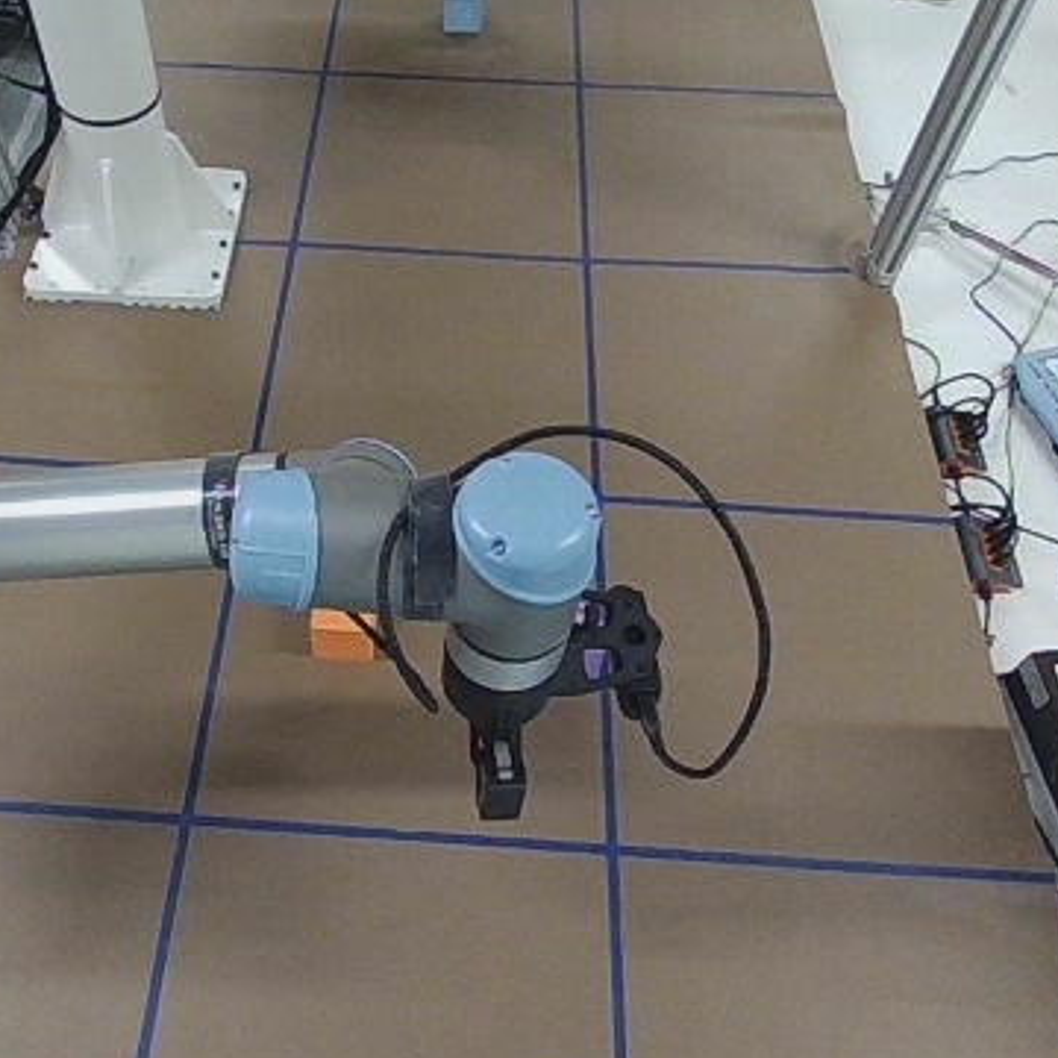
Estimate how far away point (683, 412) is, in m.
1.308
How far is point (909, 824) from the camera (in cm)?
101.6
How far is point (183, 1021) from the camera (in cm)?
92.1
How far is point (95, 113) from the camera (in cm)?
124.9
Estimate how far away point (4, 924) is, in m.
0.965
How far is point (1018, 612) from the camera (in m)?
1.267
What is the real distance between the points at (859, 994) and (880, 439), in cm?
63.7
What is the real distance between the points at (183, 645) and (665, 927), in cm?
54.0
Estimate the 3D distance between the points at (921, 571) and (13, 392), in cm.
106.8
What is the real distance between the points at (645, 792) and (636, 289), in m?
0.689
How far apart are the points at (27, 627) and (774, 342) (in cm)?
96.0
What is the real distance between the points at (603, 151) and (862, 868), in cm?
105.6
